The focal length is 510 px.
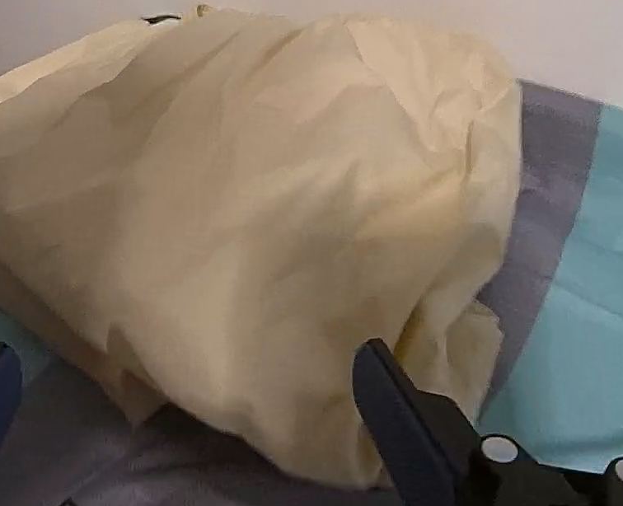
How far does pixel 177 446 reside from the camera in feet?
0.600

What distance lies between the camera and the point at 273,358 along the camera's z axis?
0.499ft

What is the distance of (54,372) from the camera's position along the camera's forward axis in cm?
20.7

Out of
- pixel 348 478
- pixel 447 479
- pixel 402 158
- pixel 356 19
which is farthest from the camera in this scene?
pixel 356 19

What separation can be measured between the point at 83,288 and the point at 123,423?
2.56 inches

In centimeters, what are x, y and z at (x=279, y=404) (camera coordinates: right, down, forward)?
(-0.8, 4.4, 14.5)

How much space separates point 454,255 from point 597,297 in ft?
0.370

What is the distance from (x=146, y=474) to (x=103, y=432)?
0.091 ft

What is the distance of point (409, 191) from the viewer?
0.627ft

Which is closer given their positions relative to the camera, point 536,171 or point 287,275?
point 287,275

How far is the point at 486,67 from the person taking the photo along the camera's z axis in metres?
0.254

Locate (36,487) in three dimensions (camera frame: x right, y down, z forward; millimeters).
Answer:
(-99, 93, 160)

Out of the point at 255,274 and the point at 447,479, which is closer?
the point at 447,479

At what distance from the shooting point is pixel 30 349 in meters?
0.218

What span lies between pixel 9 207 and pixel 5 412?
130 mm

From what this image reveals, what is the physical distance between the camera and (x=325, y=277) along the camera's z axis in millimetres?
165

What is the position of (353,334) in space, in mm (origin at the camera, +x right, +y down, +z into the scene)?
(13, 25, 155)

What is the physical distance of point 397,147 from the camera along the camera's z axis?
206mm

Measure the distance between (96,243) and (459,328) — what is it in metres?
0.132

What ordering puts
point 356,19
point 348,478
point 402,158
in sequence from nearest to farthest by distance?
point 348,478, point 402,158, point 356,19

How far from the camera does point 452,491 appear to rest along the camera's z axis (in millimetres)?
75

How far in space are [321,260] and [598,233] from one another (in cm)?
18.3
